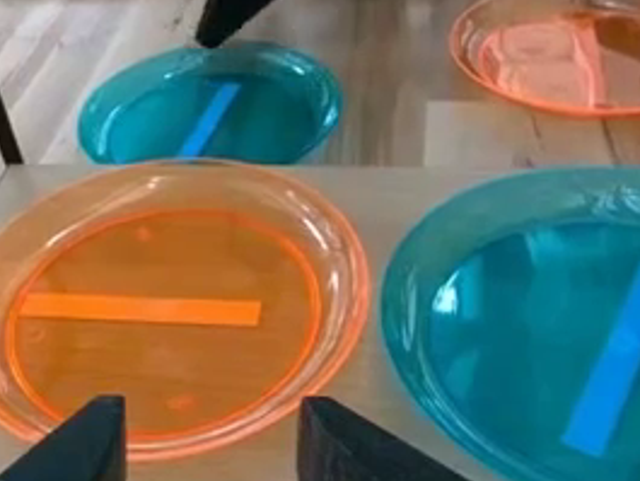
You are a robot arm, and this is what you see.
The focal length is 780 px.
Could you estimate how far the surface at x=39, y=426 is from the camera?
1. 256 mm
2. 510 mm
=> 1
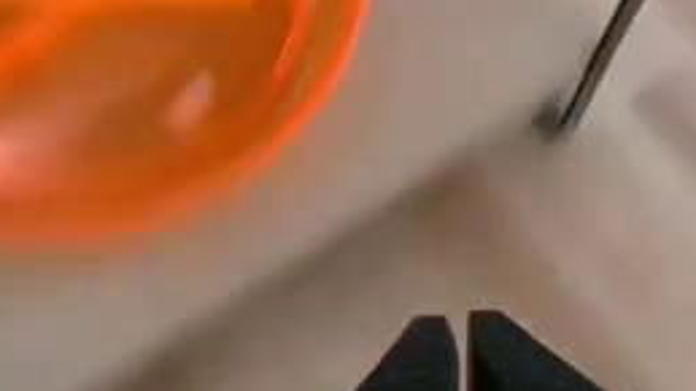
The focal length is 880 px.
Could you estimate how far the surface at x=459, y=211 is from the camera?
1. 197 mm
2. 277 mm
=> 2
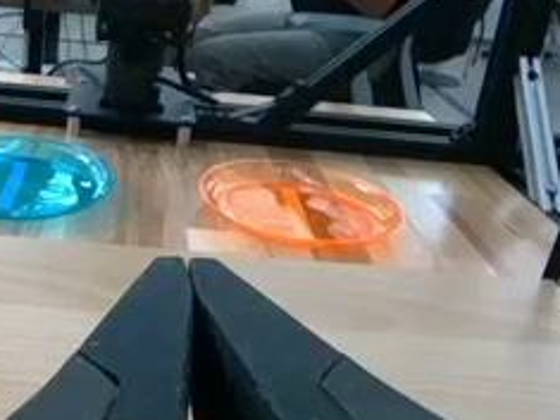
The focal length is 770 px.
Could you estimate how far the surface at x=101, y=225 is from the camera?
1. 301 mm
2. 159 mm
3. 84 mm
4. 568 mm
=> 4
